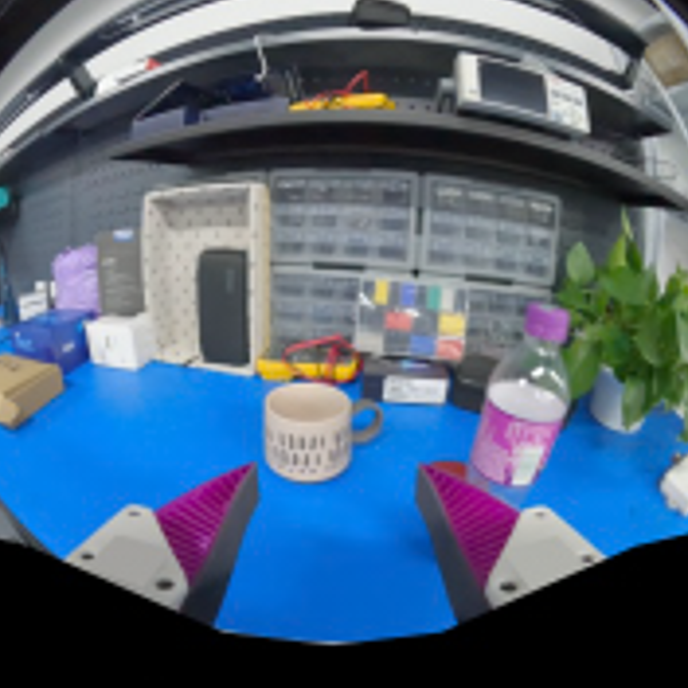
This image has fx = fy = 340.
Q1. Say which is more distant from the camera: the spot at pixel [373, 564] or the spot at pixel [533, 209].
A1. The spot at pixel [533, 209]

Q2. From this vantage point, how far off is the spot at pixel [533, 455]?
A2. 19.3 cm

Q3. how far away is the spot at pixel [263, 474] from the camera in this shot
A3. 37.1 cm

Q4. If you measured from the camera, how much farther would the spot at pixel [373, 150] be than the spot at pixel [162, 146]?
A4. 19.0 cm

